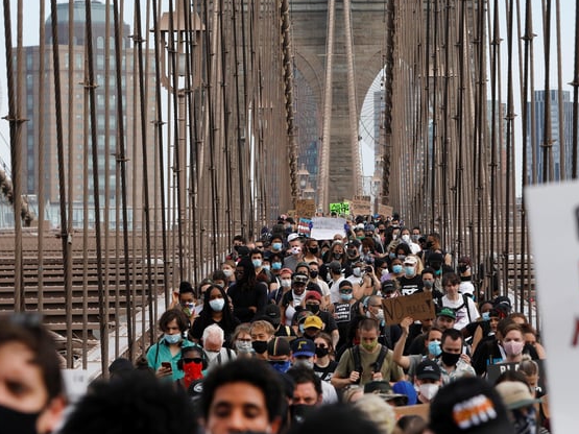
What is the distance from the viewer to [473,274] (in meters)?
21.0

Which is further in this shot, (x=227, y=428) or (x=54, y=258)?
(x=54, y=258)

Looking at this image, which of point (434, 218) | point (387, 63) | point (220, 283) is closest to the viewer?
point (220, 283)

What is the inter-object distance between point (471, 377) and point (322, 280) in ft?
40.9

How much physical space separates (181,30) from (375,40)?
1853 inches

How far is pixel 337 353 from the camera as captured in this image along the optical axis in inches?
404

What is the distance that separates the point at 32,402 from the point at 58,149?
740 centimetres

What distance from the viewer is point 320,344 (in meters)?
8.75

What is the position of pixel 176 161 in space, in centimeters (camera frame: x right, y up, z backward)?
(-143, 71, -2009)

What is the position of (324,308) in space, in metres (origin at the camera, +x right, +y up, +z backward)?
(0.28, -0.72, -12.38)

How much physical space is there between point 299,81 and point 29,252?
4922 cm

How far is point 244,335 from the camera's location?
877 cm

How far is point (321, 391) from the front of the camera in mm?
7024

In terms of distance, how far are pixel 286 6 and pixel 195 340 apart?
40.6m

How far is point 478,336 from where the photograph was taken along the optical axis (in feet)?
33.4

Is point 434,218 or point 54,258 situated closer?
point 54,258

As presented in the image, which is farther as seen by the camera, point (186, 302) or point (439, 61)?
point (439, 61)

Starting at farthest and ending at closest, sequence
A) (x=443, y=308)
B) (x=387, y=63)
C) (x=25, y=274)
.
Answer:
(x=387, y=63), (x=25, y=274), (x=443, y=308)

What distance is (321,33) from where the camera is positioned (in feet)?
234

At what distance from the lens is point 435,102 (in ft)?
101

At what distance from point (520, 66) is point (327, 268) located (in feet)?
15.5

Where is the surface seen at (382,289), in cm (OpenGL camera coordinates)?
(77, -60, -1301)

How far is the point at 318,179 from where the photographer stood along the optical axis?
223 ft
